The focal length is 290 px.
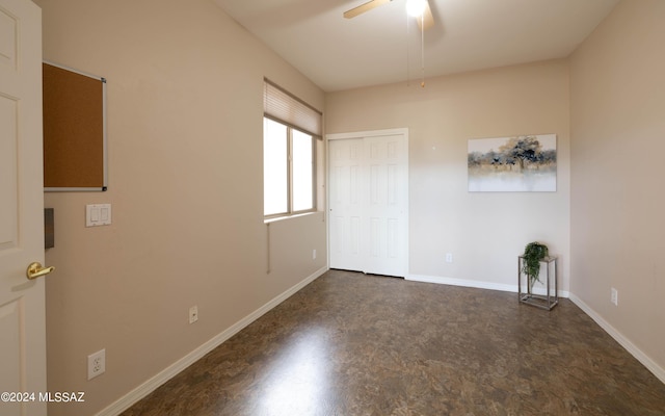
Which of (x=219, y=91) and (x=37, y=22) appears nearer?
(x=37, y=22)

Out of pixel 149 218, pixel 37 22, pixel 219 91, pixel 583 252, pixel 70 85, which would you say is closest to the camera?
pixel 37 22

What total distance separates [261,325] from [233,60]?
2.38 metres

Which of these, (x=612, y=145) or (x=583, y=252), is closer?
(x=612, y=145)

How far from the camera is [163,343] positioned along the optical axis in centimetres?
193

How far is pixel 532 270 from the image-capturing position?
3.13 meters

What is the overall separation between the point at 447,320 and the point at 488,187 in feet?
5.74

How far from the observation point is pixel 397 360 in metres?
2.15

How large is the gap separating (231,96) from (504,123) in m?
3.12

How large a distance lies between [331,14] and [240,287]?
2498 mm

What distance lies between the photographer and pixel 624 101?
89.7 inches

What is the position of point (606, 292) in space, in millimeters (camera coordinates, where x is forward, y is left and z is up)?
(2574, -2418, -748)

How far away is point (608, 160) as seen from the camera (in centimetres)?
252

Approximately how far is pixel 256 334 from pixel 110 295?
125 centimetres

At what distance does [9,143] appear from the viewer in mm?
1045

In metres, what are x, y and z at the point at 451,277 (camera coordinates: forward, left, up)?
(3.83, -1.56, -0.91)

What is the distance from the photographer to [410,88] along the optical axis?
391 cm

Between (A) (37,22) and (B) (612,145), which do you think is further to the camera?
(B) (612,145)

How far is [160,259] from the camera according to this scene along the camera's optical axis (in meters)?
1.90

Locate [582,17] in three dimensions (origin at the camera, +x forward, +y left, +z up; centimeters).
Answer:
(250, -214, 164)

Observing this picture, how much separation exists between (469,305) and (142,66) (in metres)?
3.54

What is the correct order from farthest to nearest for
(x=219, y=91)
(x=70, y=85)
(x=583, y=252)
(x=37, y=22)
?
(x=583, y=252), (x=219, y=91), (x=70, y=85), (x=37, y=22)

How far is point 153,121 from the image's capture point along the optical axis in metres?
1.83
